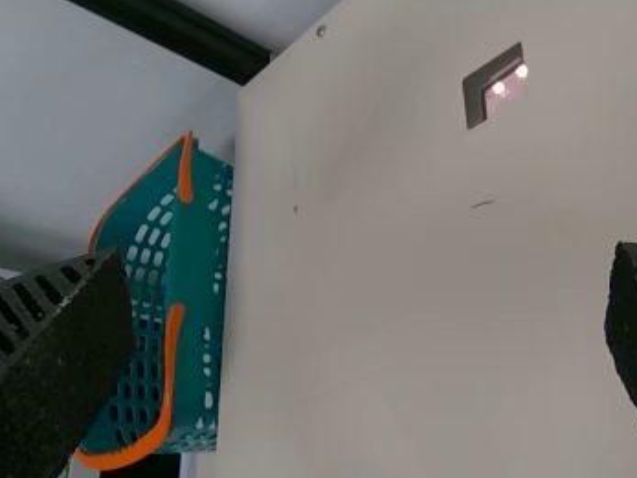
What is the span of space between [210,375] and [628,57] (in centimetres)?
53.2

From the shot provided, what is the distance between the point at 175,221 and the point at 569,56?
475 mm

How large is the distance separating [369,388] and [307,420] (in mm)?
86

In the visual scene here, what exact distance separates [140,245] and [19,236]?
0.489 metres

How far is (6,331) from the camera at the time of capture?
0.094 metres

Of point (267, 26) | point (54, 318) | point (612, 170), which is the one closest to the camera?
point (54, 318)

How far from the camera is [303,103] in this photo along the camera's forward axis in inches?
31.42

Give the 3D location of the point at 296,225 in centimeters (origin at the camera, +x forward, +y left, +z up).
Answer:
(74.3, 2.1, 1.3)

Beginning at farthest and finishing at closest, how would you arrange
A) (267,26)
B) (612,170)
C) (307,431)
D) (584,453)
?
(267,26) > (307,431) > (612,170) > (584,453)

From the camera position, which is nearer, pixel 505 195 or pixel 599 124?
pixel 599 124

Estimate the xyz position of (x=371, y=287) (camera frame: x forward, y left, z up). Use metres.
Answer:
(0.618, -0.046, -0.042)

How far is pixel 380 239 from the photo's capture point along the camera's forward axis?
0.627m

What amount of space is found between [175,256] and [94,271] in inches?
27.68

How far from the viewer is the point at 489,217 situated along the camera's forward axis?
529 millimetres

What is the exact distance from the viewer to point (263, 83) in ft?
2.912

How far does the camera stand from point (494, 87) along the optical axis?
56.3cm

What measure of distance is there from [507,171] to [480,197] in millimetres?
30

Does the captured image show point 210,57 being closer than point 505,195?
No

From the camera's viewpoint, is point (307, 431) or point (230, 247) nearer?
point (307, 431)

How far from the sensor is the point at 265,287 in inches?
29.97

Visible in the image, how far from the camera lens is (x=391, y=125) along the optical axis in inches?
25.85

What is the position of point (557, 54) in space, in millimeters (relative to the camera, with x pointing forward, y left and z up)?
(517, -175, 136)

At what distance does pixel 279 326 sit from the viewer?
0.719 m
